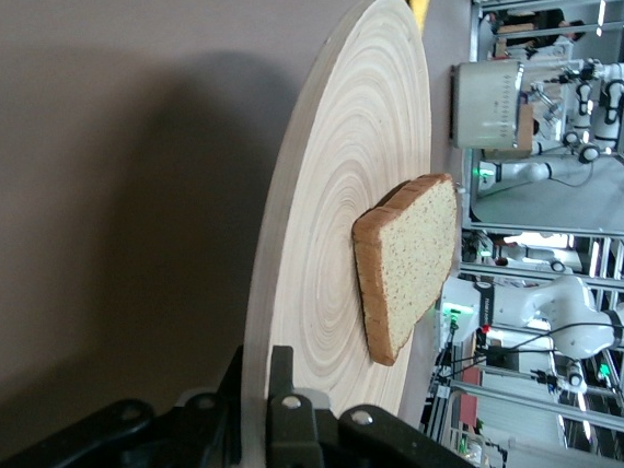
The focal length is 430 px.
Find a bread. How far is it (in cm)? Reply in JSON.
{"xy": [402, 237], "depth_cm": 29.3}
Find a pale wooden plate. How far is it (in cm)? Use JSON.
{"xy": [358, 131], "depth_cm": 24.2}
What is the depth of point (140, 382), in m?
0.194
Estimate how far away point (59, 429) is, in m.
0.158
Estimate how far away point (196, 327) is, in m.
0.228
